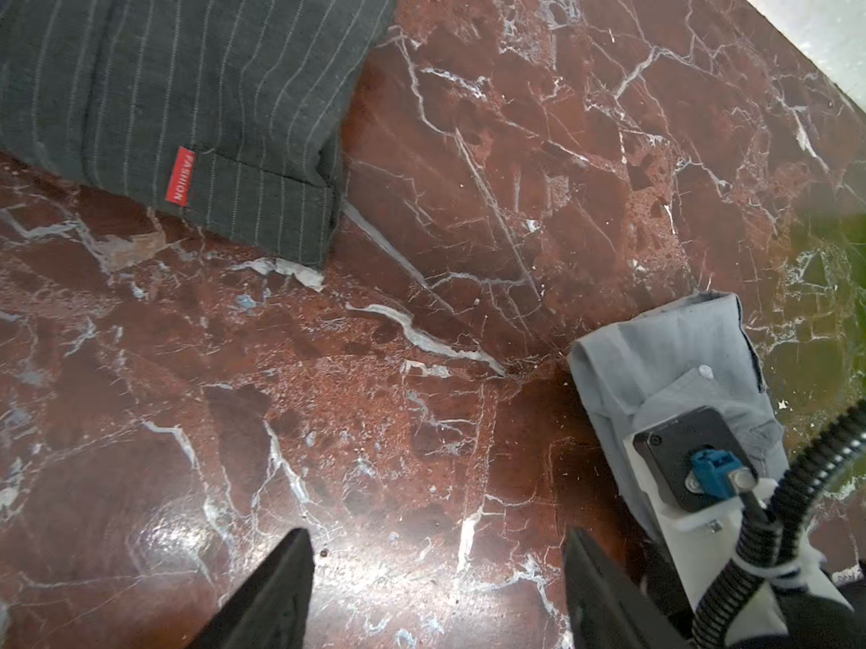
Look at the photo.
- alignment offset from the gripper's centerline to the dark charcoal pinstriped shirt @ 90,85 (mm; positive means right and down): (-154, -106)
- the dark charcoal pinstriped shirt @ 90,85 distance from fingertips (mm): 233
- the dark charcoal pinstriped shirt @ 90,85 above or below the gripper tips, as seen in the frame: above
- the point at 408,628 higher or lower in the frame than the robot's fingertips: lower
